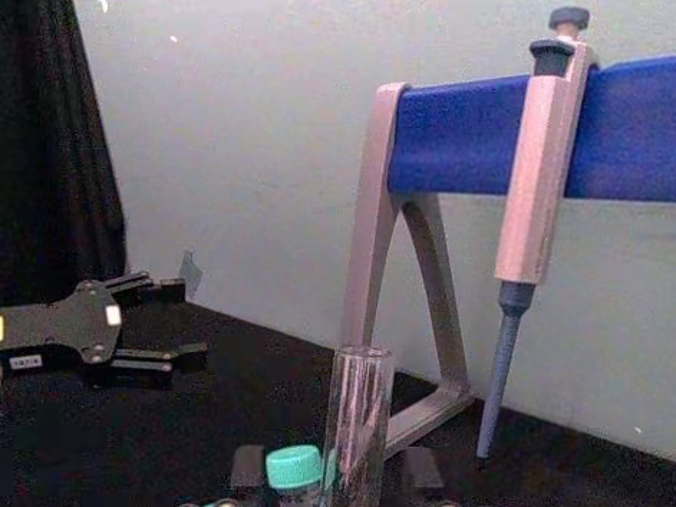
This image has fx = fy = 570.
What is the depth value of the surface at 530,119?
about 28.6 cm
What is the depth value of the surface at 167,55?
about 76.2 cm
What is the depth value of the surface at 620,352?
about 42.5 cm
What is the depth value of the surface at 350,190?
about 58.6 cm
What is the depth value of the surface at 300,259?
about 66.5 cm
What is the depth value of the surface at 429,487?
about 14.3 cm
